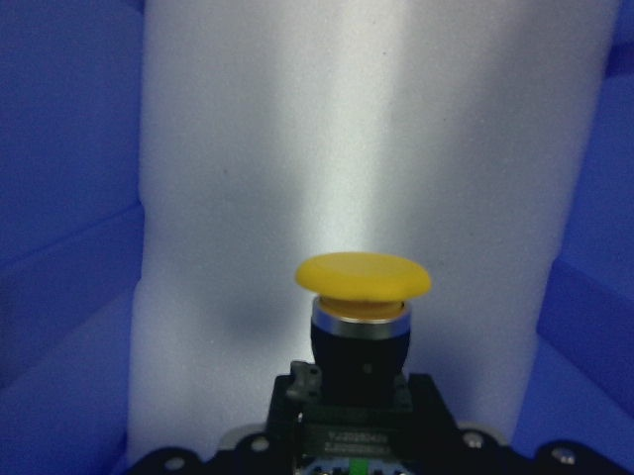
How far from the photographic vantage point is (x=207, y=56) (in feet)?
0.57

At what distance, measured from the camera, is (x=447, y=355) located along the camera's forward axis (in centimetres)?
20.1

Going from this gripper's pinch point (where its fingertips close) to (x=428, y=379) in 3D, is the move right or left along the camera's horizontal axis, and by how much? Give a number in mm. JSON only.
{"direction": "right", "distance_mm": 24}

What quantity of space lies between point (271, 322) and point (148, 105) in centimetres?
10.1

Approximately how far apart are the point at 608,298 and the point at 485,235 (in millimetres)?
49

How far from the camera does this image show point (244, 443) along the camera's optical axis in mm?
113

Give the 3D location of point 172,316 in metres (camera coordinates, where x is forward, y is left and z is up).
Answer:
(0.198, 0.063, -0.034)

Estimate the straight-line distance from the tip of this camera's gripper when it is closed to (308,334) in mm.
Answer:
46

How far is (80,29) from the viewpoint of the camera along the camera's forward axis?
0.13 meters

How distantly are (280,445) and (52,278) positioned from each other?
8.0 centimetres

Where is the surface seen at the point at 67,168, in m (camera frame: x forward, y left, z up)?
(0.134, 0.073, 0.020)

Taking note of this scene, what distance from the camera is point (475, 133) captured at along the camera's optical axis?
0.592 ft

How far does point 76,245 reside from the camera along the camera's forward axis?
0.466ft

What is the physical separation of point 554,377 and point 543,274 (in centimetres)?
4.2

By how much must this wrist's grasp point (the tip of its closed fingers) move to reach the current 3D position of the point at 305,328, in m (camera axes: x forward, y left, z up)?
(0.039, 0.018, 0.018)

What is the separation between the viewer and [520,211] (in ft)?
0.61

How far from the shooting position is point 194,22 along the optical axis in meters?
0.17

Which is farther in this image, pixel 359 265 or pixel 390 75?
pixel 390 75

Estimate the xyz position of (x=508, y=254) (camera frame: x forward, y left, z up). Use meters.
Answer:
(0.191, -0.079, -0.007)

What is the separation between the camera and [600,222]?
16.8 centimetres

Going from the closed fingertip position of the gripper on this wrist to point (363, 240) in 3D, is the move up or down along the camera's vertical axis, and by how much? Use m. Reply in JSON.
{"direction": "up", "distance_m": 0.056}

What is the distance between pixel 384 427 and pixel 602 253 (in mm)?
103

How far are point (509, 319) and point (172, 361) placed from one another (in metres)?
0.15

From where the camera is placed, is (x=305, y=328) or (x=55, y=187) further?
(x=305, y=328)

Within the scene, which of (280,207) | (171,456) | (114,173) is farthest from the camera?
(280,207)

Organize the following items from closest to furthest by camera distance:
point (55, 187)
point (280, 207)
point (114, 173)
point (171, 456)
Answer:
point (171, 456) < point (55, 187) < point (114, 173) < point (280, 207)
